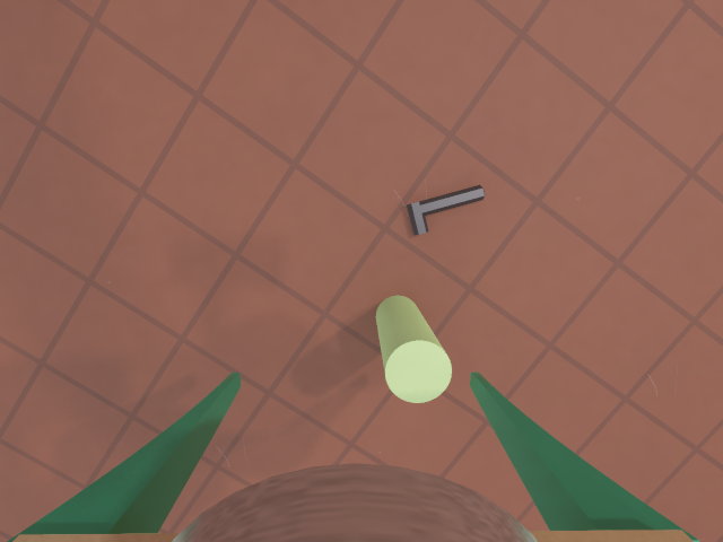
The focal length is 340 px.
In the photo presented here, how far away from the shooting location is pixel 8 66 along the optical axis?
0.172 metres

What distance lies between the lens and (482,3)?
0.554 feet

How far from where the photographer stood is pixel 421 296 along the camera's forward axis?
193 millimetres

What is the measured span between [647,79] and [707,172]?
60mm

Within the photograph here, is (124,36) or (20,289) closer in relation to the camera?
(124,36)

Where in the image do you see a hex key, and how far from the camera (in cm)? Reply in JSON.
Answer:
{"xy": [441, 204], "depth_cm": 17.8}

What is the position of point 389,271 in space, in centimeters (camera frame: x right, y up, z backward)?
(1.5, 0.0, -19.0)

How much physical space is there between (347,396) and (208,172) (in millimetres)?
148

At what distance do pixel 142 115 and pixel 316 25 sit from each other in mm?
100

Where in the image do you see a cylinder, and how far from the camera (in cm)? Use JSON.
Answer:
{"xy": [410, 351], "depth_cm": 12.5}

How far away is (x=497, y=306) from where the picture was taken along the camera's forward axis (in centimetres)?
19.4

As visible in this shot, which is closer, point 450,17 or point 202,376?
point 450,17

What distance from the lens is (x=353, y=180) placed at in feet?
0.598

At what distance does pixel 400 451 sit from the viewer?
8.22 inches

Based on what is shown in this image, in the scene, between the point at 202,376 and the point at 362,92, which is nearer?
the point at 362,92

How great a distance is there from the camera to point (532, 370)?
20.1 centimetres

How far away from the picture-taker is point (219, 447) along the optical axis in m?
0.207

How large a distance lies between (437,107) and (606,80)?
8.7 centimetres

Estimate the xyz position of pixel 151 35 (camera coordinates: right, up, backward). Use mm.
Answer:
(-104, 117, -170)
